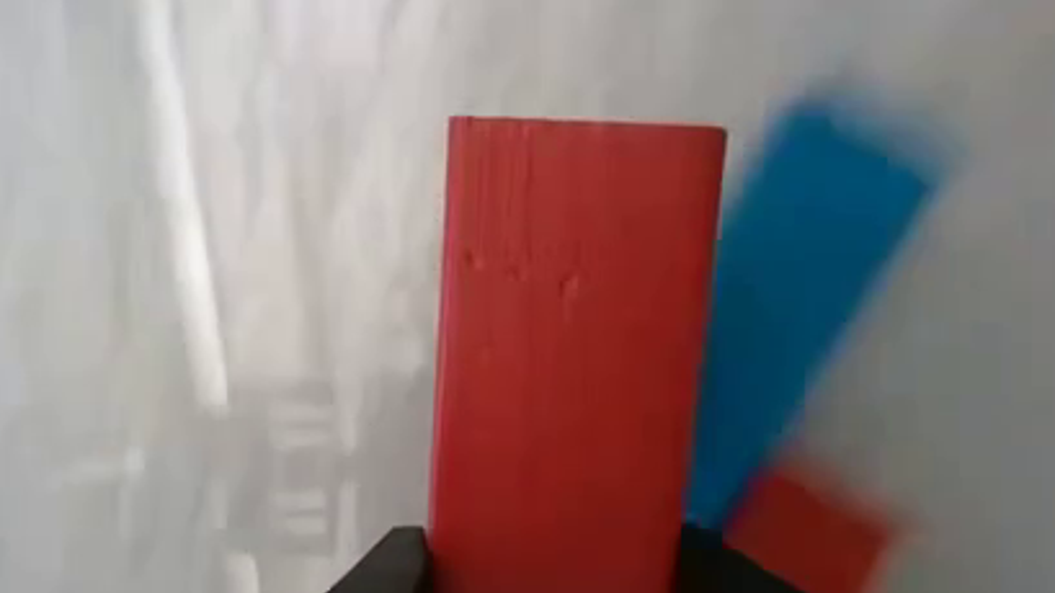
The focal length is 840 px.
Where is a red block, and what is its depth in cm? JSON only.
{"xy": [579, 197], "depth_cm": 8.0}
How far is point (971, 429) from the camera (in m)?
0.137
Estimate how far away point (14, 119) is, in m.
0.139
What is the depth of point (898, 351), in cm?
13.6
